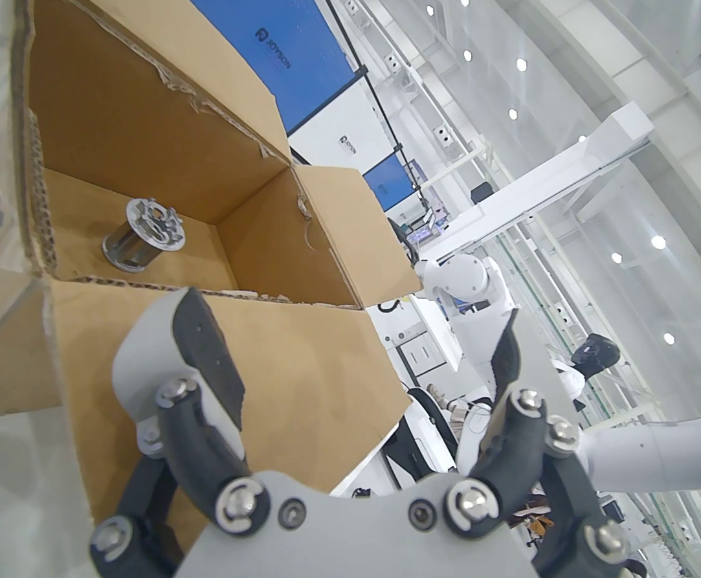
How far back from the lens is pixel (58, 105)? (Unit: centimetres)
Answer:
24.4 centimetres
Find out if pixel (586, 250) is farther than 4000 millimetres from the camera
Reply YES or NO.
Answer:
YES
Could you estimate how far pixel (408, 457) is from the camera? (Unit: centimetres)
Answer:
170.4 centimetres
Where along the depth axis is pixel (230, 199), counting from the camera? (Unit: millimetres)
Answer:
443 millimetres
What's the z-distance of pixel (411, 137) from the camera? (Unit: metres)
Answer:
5.863 metres
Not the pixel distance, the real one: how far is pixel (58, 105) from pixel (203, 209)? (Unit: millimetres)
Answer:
198 millimetres
